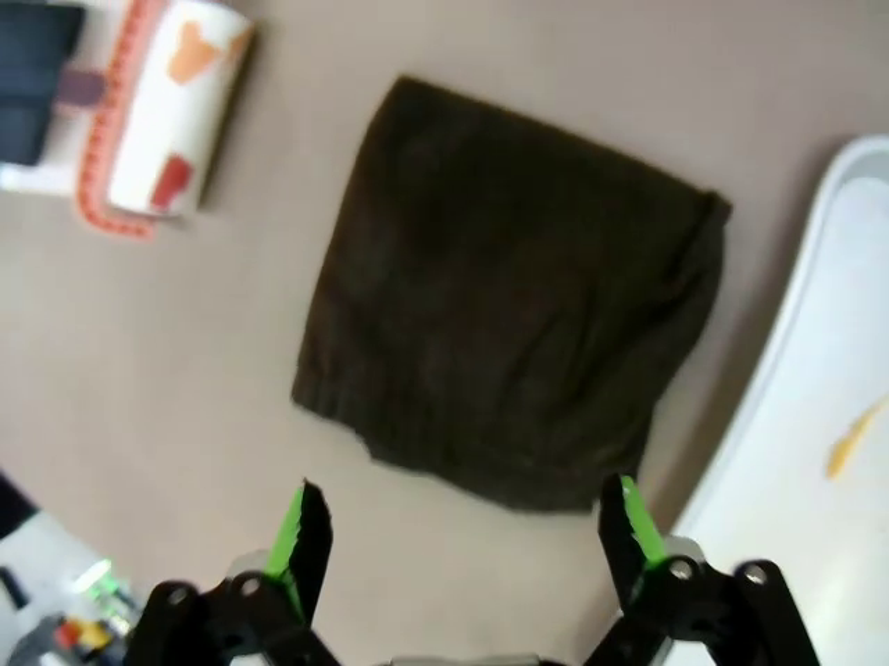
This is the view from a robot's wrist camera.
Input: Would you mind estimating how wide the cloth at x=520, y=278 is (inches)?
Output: That'd be about 6.4 in.
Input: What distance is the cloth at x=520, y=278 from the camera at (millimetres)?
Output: 205 mm, roughly.
